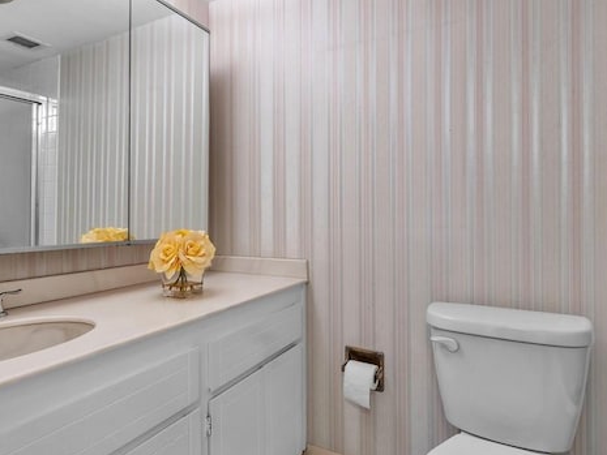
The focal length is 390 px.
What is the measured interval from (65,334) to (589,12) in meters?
1.91

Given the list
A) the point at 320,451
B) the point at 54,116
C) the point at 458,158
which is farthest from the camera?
the point at 320,451

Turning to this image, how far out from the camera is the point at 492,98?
1385mm

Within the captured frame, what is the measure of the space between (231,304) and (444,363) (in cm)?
74

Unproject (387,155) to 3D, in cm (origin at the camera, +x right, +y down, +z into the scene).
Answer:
(34, -29, 156)

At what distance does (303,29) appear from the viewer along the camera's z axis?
5.60 feet

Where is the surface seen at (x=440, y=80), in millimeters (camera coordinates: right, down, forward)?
(519, -563, 1461)

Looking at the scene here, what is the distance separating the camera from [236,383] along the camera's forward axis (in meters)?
1.26

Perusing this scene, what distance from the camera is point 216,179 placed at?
194 cm

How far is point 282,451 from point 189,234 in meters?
0.92

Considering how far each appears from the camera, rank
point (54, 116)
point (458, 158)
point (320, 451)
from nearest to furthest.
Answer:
point (54, 116) < point (458, 158) < point (320, 451)

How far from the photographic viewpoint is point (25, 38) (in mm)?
1115

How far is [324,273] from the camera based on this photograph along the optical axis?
66.8 inches

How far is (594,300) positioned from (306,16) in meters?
1.56

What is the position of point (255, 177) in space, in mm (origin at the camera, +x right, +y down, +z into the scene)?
(-234, -241, 1837)

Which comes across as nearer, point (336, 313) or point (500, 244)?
point (500, 244)

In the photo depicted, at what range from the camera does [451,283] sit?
4.82ft

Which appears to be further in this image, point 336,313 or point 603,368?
point 336,313

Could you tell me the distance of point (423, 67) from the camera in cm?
149

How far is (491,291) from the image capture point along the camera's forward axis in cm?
141

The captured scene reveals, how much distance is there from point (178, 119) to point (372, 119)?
0.84 m

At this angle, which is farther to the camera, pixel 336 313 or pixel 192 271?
pixel 336 313

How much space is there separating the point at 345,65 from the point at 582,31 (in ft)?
2.70
